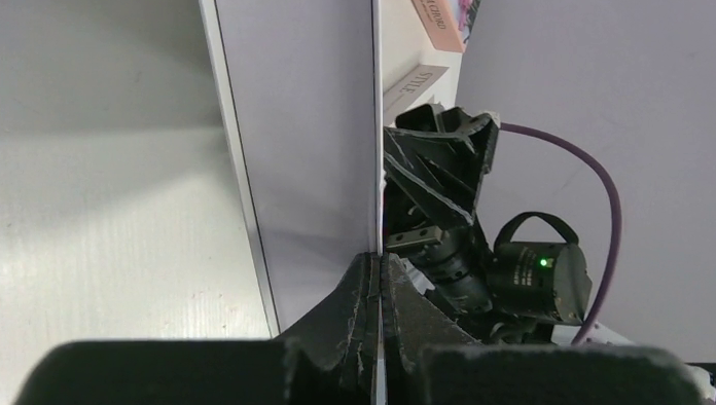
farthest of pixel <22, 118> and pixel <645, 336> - Pixel <645, 336>
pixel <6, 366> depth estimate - 0.223 m
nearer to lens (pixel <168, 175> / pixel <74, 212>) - Pixel <74, 212>
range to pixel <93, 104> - 0.233 m
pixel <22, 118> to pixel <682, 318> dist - 0.893 m
